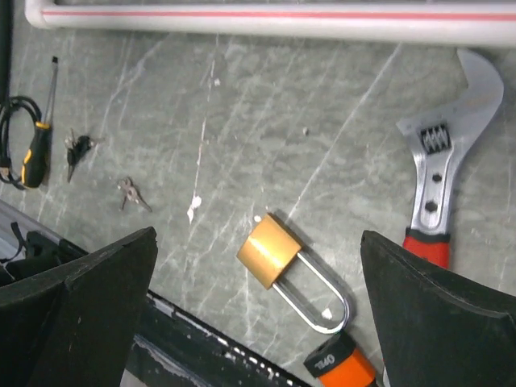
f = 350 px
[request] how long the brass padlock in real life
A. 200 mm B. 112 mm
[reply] B
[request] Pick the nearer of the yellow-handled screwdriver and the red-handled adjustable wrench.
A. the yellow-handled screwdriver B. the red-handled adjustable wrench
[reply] B
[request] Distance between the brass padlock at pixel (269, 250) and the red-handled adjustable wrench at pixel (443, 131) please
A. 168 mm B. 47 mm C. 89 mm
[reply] A
